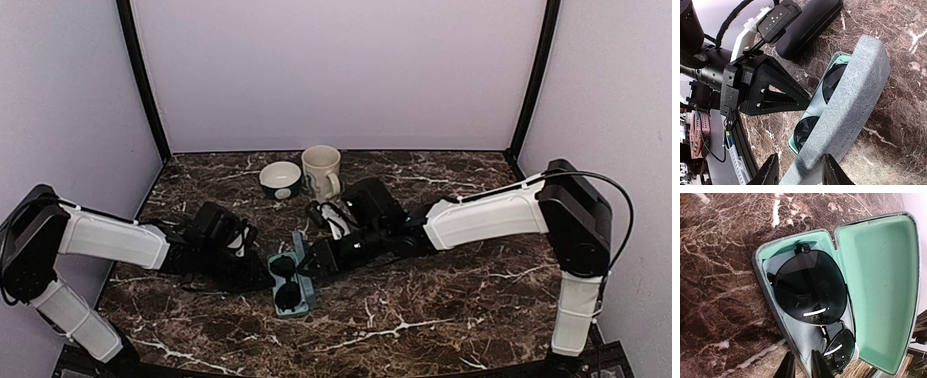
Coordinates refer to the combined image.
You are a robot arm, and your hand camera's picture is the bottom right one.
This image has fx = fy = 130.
In the tool frame, the sunglasses at pixel x=809, y=288's up/down displacement from the approach line is 4.8 cm up.
Measured left/right from the fingertips, the sunglasses at pixel x=809, y=288 sit 0.4 cm to the right.
Moving straight along its axis, the tool tip reaches the level of the sunglasses at pixel x=809, y=288 after 2.1 cm.
